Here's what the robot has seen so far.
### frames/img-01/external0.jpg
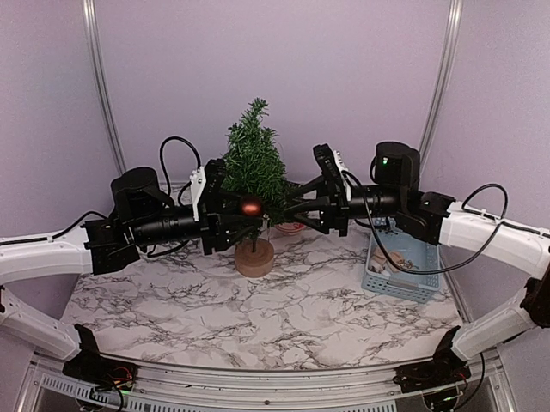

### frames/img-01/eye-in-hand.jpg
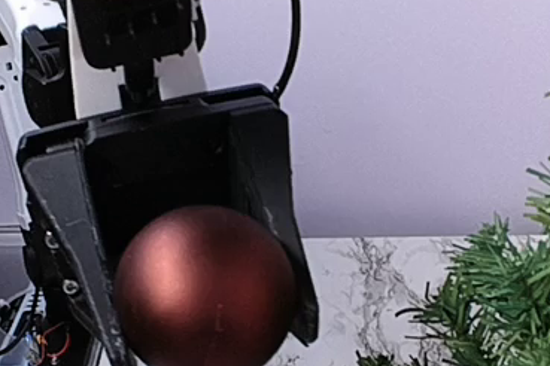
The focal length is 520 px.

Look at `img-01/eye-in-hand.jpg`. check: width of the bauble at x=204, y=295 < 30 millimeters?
No
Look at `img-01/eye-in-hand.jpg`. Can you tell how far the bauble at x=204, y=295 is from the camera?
The camera is 117 millimeters from the bauble at x=204, y=295.
